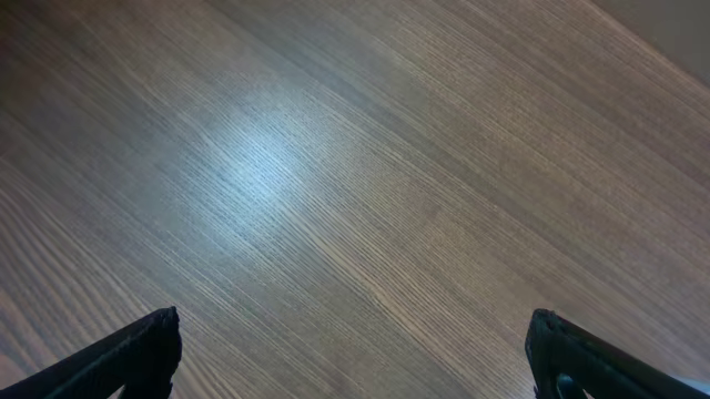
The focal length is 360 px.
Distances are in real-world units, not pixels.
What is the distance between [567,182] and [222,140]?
0.316 m

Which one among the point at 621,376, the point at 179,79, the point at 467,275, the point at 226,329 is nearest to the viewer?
the point at 621,376

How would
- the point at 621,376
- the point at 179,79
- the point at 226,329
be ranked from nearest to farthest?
the point at 621,376
the point at 226,329
the point at 179,79

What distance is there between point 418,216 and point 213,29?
0.265 metres

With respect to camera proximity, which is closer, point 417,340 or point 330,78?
point 417,340

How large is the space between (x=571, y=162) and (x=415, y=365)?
233 mm

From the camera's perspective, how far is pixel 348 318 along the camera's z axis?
292mm

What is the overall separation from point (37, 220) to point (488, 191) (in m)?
0.386

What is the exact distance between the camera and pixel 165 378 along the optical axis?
8.9 cm

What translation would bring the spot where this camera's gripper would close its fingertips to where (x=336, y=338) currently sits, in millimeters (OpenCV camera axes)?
(-15, 77, 193)

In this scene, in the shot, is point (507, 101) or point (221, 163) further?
point (507, 101)

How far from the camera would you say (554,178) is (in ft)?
1.082

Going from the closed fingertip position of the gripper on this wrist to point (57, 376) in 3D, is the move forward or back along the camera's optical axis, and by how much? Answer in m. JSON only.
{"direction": "back", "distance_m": 0.035}

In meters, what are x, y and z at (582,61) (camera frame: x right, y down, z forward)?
(0.229, -0.141, 0.361)

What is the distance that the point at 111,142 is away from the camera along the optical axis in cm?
31.4

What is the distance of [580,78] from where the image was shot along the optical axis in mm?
356

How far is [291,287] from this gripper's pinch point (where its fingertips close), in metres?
0.210

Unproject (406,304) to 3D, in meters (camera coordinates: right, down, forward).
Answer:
(0.042, 0.086, 0.297)

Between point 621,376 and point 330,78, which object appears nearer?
point 621,376

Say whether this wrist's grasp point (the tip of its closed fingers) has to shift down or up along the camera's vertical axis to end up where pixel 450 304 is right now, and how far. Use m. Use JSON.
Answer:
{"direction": "down", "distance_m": 0.053}

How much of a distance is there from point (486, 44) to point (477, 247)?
20.4 cm

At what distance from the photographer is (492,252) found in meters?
0.311

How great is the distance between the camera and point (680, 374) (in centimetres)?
29.7

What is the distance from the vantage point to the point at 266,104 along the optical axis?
0.330m

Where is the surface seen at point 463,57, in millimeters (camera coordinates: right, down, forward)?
(106, -142, 354)

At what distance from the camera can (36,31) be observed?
334 mm

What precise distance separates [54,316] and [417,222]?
301mm
